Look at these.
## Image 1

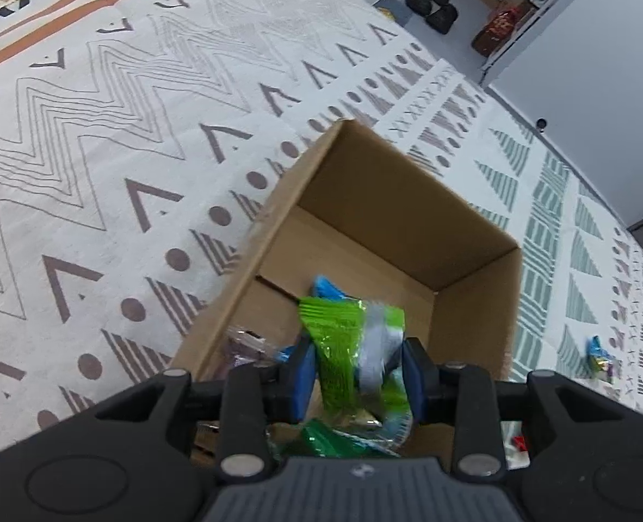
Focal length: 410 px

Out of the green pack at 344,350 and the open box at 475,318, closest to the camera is the green pack.
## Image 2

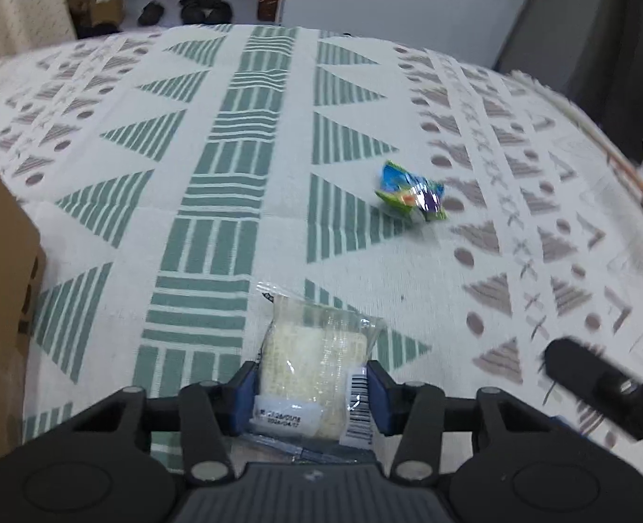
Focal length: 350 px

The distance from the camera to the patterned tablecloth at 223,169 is two hundred thirty-two millimetres.
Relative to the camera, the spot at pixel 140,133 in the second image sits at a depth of two hundred forty-five millimetres.
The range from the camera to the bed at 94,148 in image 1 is two hundred sixty-three millimetres.
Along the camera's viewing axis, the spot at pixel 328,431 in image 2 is one hundred twenty-seven millimetres out.
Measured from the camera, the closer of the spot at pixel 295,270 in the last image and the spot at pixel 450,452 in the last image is the spot at pixel 450,452 in the last image.
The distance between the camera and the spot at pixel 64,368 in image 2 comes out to one hundred thirty-nine millimetres.
